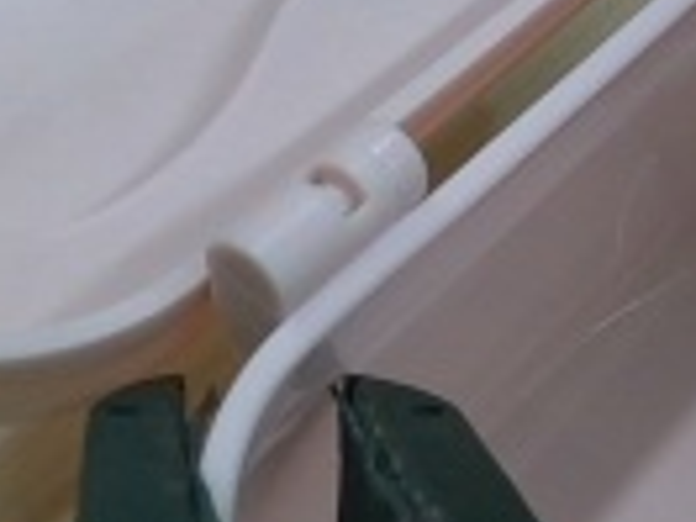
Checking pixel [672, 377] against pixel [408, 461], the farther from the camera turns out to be pixel [672, 377].
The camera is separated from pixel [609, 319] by 24.7cm.
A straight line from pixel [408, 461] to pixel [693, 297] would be 18.5cm long.
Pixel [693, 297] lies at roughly 26.0cm from the camera.
